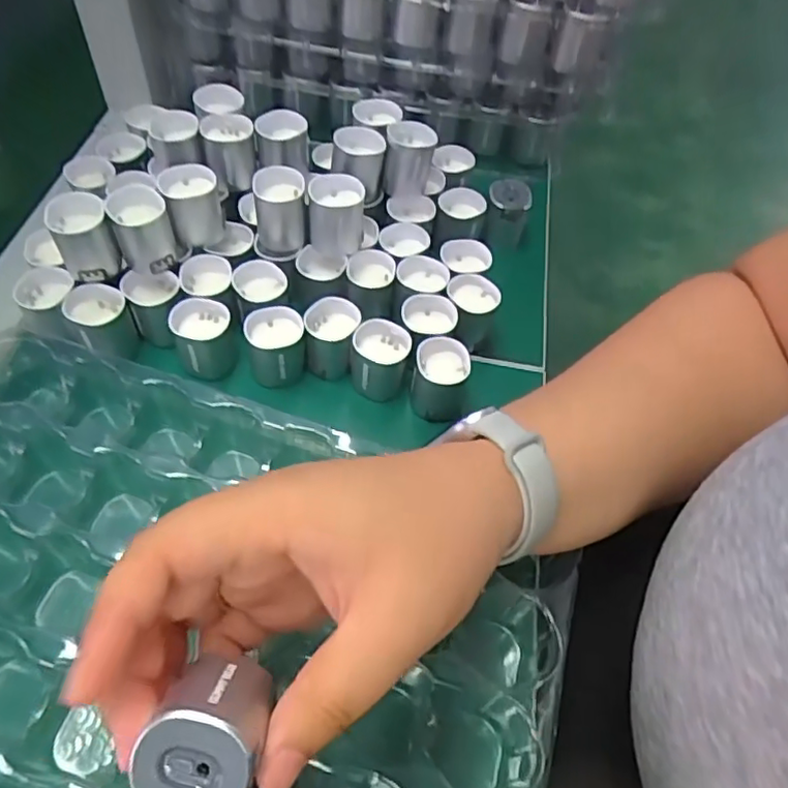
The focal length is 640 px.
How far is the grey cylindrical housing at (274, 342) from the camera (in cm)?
34.4
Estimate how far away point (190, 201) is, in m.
0.34
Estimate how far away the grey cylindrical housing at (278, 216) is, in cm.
36.0
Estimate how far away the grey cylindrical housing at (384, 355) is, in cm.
34.8
